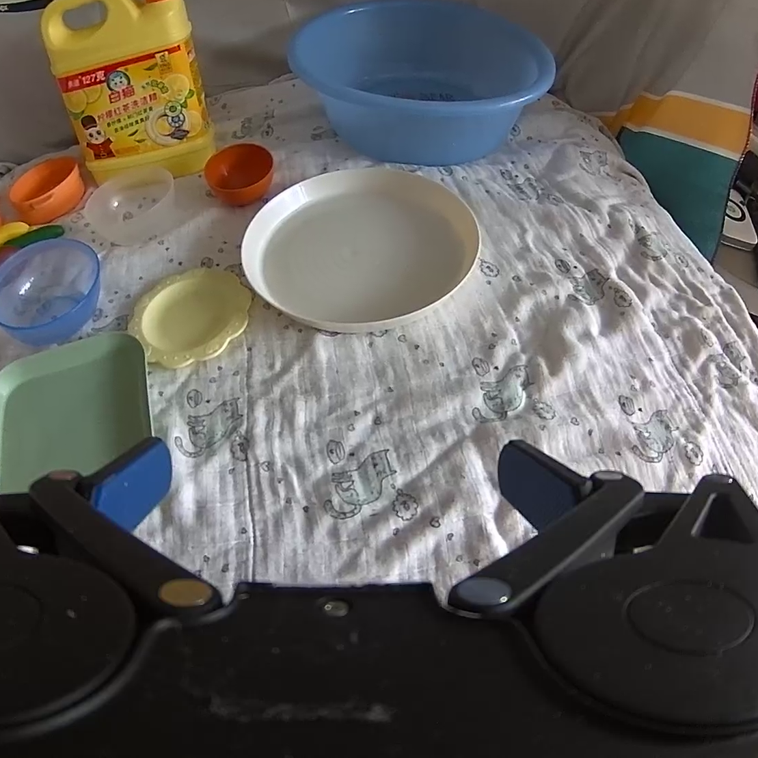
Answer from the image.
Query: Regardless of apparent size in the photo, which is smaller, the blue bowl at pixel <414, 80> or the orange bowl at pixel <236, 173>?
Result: orange bowl
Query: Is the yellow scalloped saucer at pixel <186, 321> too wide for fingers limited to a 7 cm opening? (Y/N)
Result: Y
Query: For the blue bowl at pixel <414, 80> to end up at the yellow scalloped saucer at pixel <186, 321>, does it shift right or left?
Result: left
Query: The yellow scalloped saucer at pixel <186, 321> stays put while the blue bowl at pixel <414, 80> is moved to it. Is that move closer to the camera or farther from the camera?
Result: closer
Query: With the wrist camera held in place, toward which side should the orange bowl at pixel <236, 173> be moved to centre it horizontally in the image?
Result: right
